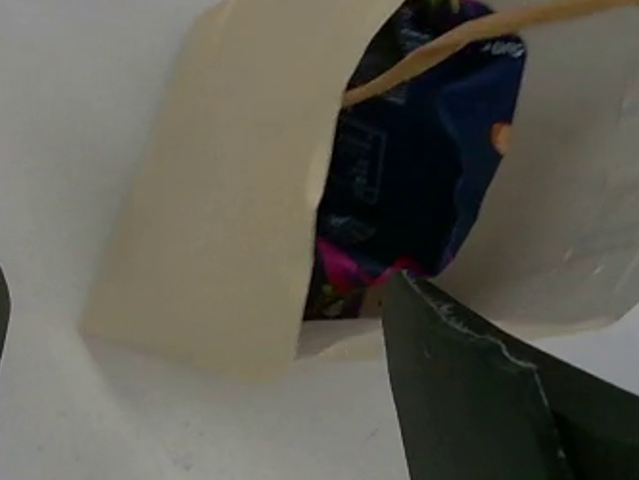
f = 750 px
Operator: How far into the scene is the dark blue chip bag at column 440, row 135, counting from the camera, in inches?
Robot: Somewhere near 11.9 inches.
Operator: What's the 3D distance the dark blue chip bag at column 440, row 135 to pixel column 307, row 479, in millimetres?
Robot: It's about 236 millimetres.
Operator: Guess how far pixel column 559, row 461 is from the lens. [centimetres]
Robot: Maybe 7.7 centimetres.
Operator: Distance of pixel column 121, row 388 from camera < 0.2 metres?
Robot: No.
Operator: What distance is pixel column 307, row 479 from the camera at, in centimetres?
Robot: It's 44.5 centimetres away.
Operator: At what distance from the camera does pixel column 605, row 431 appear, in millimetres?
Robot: Approximately 76 millimetres.
